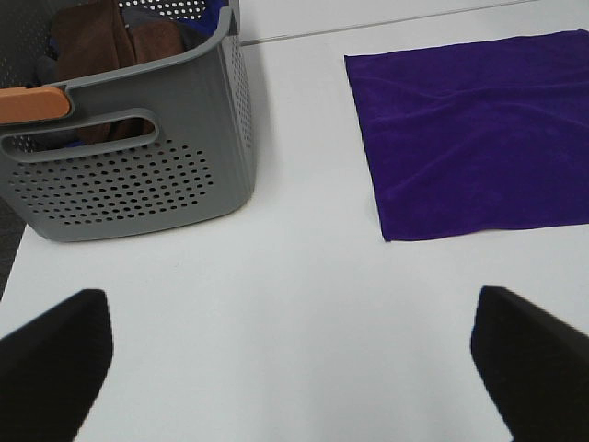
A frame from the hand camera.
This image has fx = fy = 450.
Q1. How far should I advance the hand so its fingertips are level with the orange strip near column 32, row 103? Use millimetres.
A1. Close to 229 mm.

Q2. Distance and direction, both horizontal and vertical, from the gripper's aim to the orange strip near column 32, row 103? Use millimetres.
A2. I'd say 181 mm left and 22 mm up.

